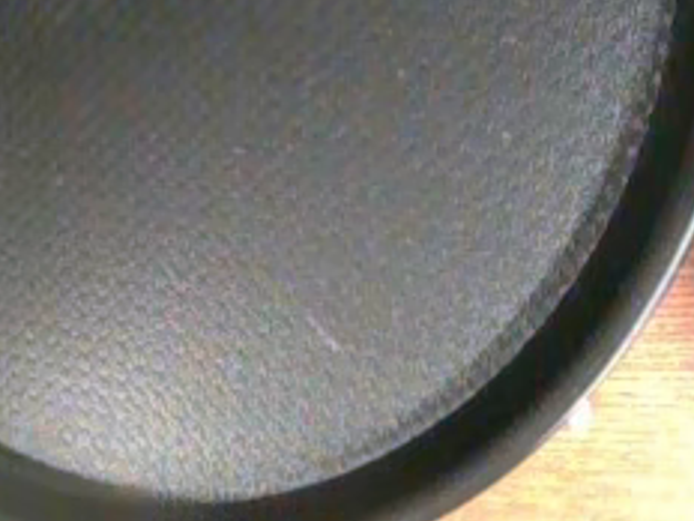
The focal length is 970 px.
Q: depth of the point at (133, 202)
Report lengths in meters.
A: approximately 0.282 m
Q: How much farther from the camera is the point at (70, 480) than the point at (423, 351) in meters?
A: approximately 0.050 m
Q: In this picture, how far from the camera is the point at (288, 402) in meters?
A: approximately 0.287 m
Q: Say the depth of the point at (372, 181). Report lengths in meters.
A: approximately 0.259 m
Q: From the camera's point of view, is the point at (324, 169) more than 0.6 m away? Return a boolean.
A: false
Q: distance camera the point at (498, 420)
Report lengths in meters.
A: approximately 0.258 m
